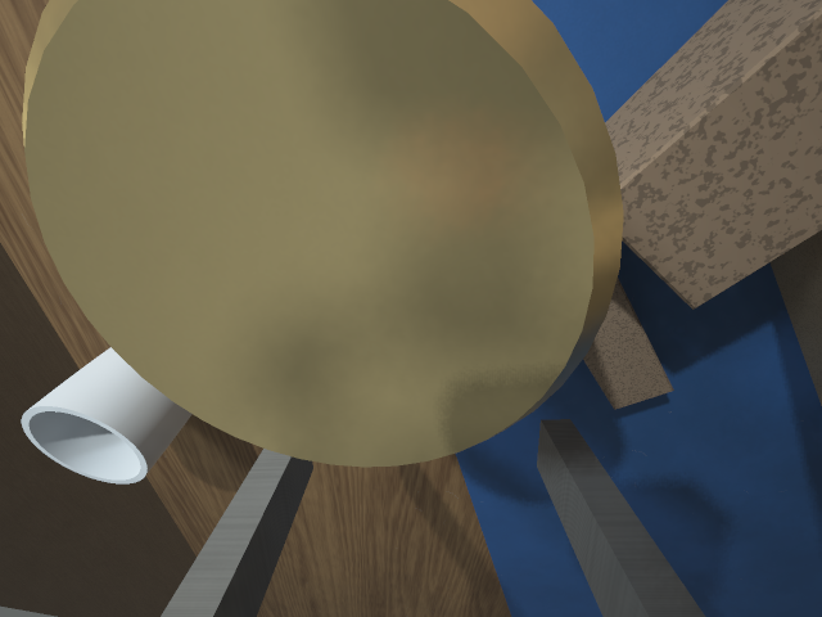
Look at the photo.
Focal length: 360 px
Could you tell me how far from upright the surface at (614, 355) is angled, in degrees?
90°

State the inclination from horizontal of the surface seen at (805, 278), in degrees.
90°

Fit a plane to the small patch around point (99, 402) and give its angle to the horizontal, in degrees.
90°

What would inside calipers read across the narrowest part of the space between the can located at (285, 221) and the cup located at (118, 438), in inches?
5 inches

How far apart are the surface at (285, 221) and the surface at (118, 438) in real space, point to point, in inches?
10 inches

